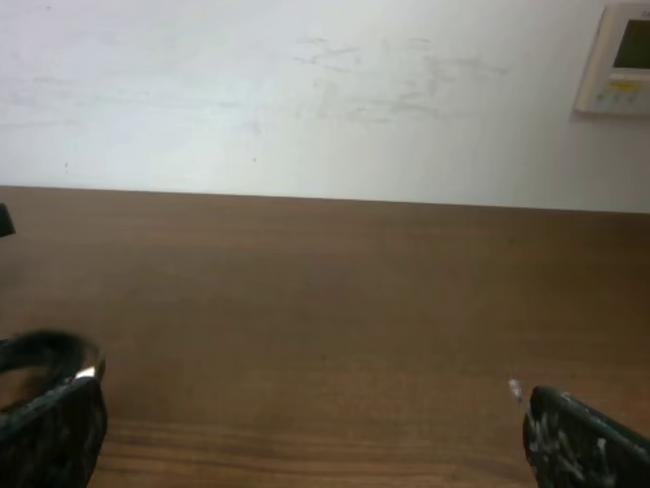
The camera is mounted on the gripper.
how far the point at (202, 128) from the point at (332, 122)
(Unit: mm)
The distance is about 174 millimetres.
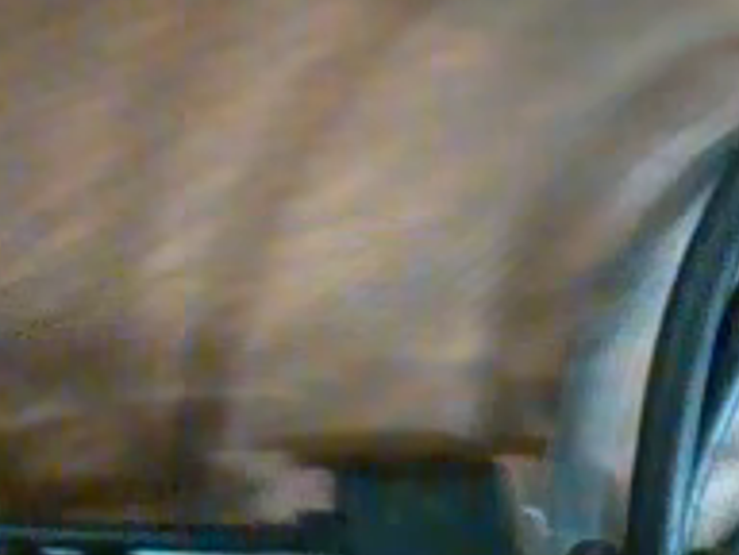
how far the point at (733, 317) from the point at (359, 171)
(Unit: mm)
The distance is about 38 millimetres.
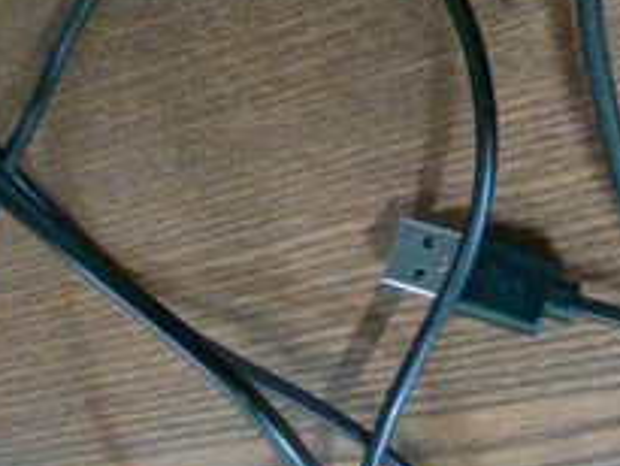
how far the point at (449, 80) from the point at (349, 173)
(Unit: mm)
The distance is about 26 millimetres.
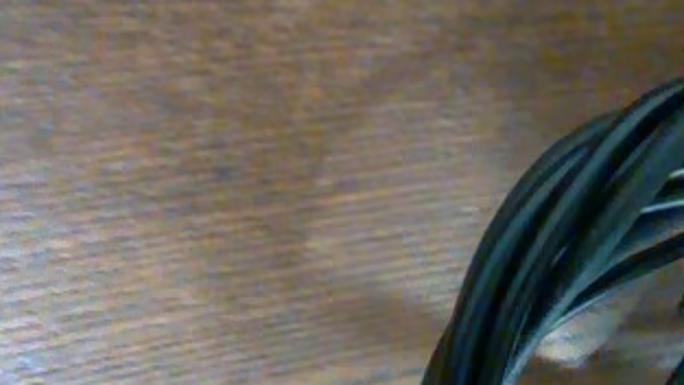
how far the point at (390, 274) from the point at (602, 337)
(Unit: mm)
The distance is about 47 millimetres.
